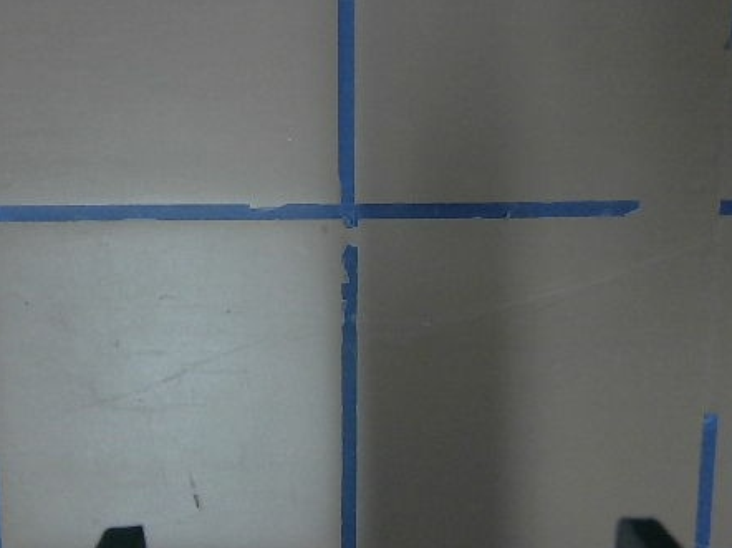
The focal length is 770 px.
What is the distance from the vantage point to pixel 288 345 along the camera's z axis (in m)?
0.506

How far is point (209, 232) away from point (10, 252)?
0.426 ft

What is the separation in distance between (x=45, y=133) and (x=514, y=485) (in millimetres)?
387

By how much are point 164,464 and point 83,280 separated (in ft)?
0.444

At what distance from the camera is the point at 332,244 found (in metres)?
0.498

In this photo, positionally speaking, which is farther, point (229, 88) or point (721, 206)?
point (721, 206)

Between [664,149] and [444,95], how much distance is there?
14.5 centimetres

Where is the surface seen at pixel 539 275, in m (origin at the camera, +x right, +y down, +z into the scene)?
(0.112, 0.001, 0.510)

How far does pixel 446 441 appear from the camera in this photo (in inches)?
20.59

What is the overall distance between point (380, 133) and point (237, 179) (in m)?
0.096

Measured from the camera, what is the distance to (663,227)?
0.510 metres

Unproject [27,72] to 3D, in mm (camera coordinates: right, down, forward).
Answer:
(-212, -127, 468)

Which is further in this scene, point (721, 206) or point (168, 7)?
point (721, 206)

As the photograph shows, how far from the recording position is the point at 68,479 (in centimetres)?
51.1

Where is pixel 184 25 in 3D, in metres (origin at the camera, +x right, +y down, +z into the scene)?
(-0.113, -0.155, 0.470)

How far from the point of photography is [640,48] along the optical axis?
0.491m

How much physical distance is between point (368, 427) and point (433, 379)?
0.177ft

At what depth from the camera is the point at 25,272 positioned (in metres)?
0.487

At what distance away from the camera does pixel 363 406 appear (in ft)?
1.692

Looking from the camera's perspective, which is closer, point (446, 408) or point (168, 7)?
point (168, 7)

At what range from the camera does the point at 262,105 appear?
0.481 m
